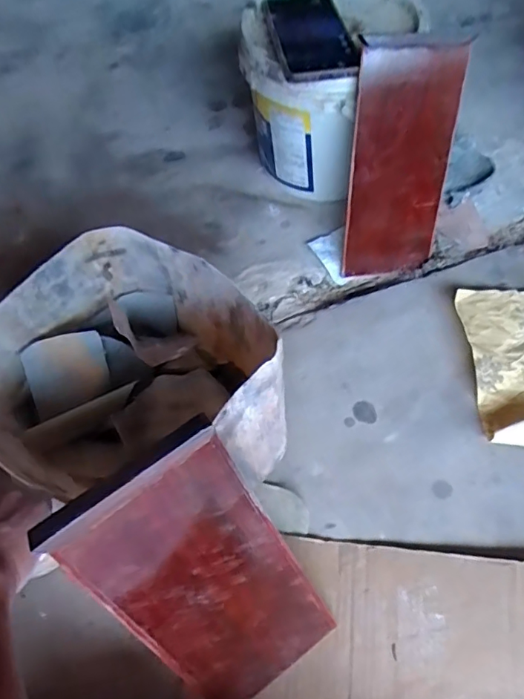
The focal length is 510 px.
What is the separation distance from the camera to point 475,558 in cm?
45.8

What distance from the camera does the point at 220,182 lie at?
2.249 ft

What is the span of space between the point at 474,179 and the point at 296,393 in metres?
0.362

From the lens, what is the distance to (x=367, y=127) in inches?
19.83

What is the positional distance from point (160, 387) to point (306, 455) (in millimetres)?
170

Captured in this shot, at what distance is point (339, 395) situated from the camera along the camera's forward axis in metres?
0.538

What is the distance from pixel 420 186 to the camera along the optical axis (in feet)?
1.852

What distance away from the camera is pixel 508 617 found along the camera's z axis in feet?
1.418

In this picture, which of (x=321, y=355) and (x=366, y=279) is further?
(x=366, y=279)

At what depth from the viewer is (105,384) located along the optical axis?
0.455m

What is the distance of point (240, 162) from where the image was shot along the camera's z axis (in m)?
0.696

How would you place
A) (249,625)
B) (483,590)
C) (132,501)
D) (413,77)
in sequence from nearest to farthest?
(132,501), (249,625), (483,590), (413,77)

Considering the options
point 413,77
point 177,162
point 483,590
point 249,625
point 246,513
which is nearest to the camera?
point 246,513

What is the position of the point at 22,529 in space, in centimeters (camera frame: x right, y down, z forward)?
(-17.8, 13.4, 38.0)

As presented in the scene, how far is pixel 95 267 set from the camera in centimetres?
45.6

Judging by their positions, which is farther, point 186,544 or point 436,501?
point 436,501

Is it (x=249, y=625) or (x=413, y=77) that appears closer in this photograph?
(x=249, y=625)

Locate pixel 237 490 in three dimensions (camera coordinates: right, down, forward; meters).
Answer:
(-0.016, 0.093, 0.337)

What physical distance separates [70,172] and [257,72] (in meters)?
0.323

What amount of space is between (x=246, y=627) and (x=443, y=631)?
175mm

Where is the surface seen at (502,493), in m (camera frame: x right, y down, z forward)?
(0.227, 0.137, 0.484)

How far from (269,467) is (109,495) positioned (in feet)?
0.671

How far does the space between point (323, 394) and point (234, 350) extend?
113 millimetres
